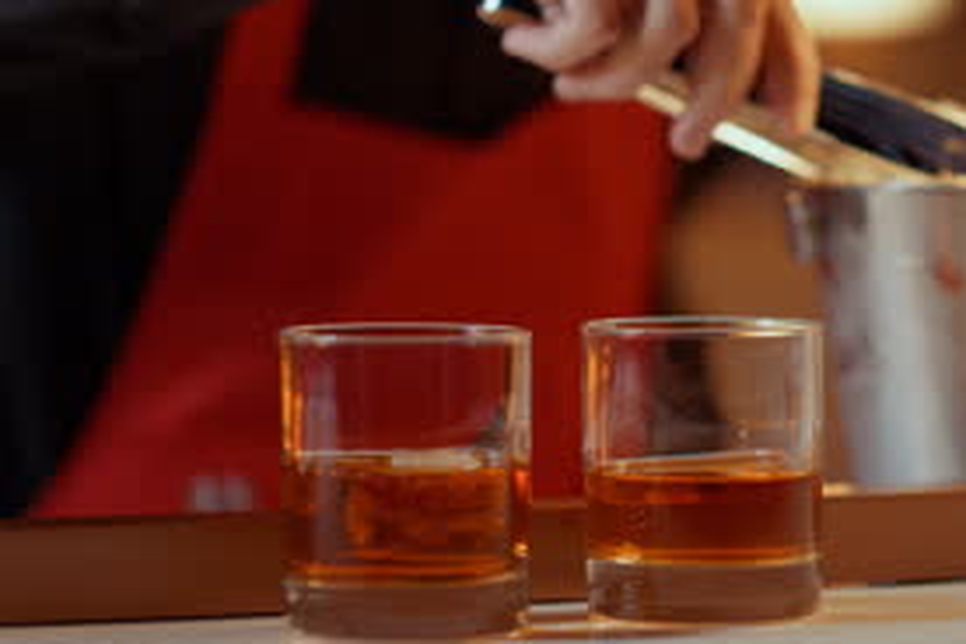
distance from the glass tumbler at (407, 481) to the red apron at (358, 264): 0.87 m.
camera-to-glass tumbler at (407, 481) distance: 1.17 m.
distance camera to the red apron at (358, 264): 2.02 m.
the surface at (141, 204) distance to camera: 1.93 m.
